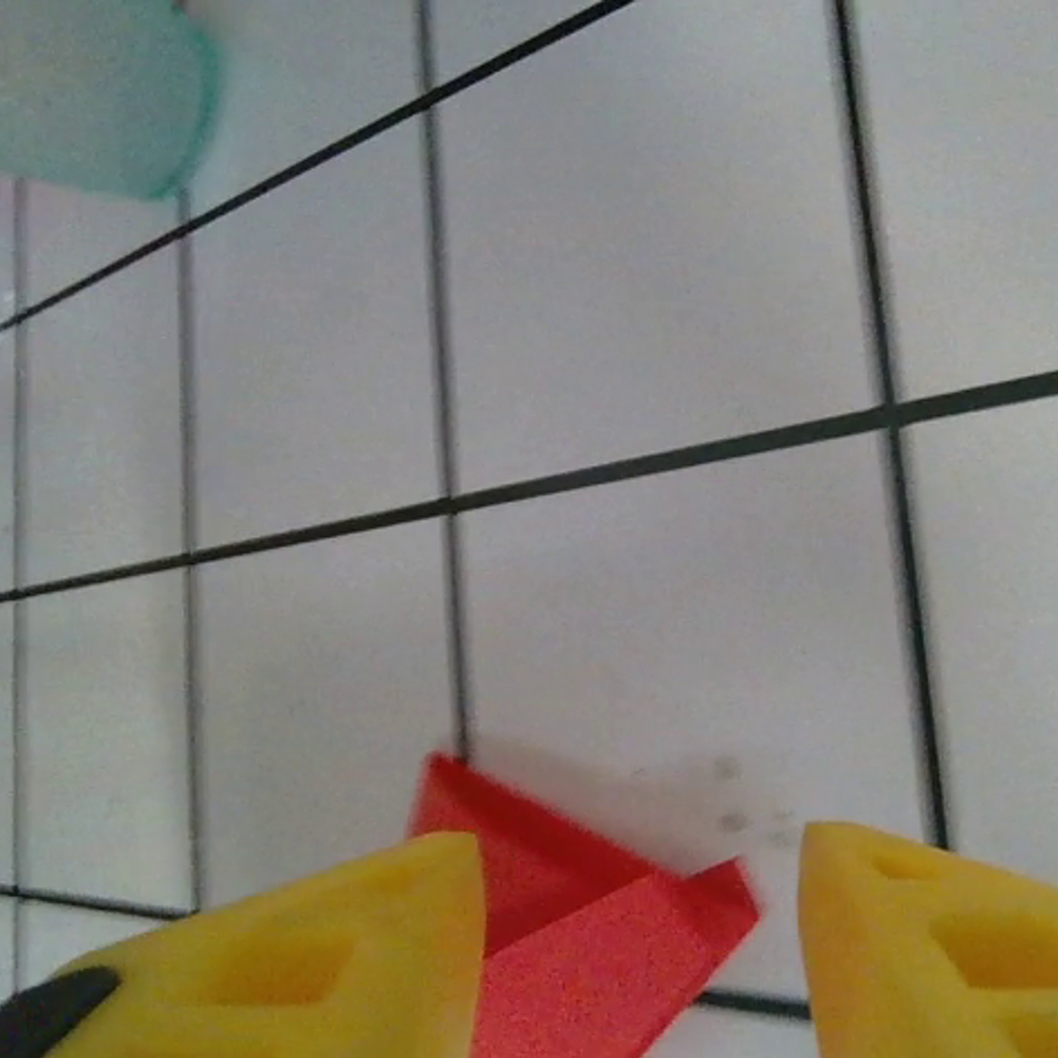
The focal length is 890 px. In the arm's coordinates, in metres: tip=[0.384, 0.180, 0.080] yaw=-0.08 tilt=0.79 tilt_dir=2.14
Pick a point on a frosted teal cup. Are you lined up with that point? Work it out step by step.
Frosted teal cup: at (88, 95)
Spot straight below the gripper: (847, 792)
Error right in the picture ~ -0.174 m
Error up in the picture ~ 0.171 m
Picture right, in the arm's axes = (cos(yaw), sin(yaw)) = (cos(-0.08), sin(-0.08)) = (0.997, -0.080)
Picture up, in the arm's axes = (-sin(yaw), cos(yaw)) = (0.080, 0.997)
Move = error right * picture right + error up * picture up = -0.174 * (0.997, -0.080) + 0.171 * (0.080, 0.997) = (-0.160, 0.184) m
New position = tip + move = (0.384, 0.180) + (-0.160, 0.184) = (0.224, 0.364) m
Length of the move = sqrt((-0.160)**2 + 0.184**2) = 0.244 m
Lined up (within 0.02 m)? 0.244 >= 0.02, so no
